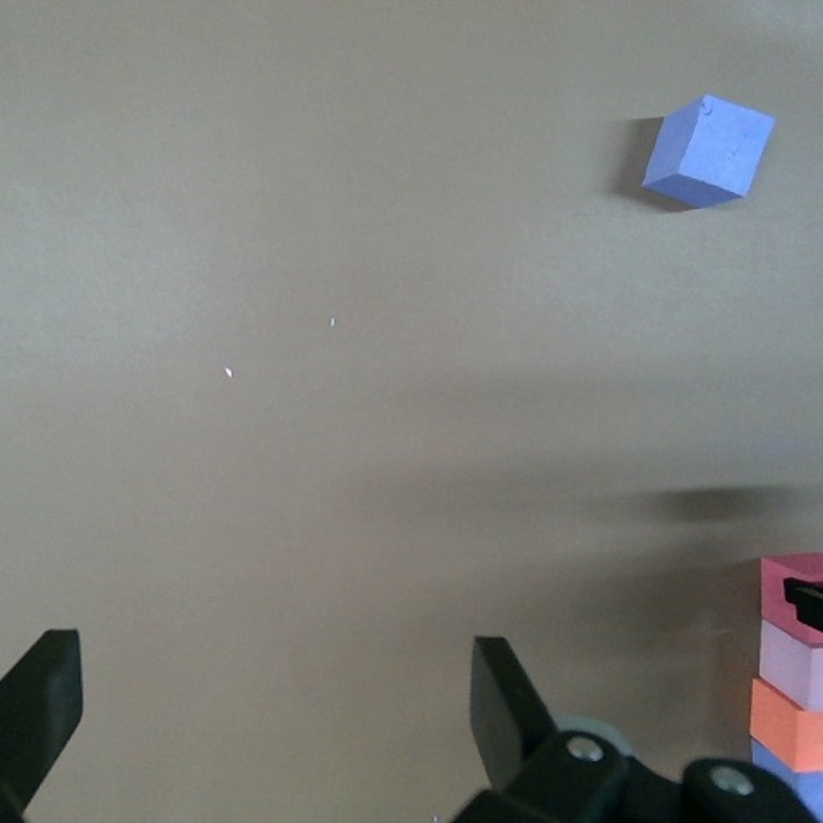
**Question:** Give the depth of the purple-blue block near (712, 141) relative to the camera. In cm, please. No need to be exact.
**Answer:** 51

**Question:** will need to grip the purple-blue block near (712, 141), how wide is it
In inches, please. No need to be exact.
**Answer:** 3

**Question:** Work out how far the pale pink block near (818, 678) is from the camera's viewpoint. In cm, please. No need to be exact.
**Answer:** 57

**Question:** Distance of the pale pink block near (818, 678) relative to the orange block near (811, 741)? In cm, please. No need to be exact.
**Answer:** 6

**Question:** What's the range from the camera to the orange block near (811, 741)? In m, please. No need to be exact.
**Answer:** 0.57

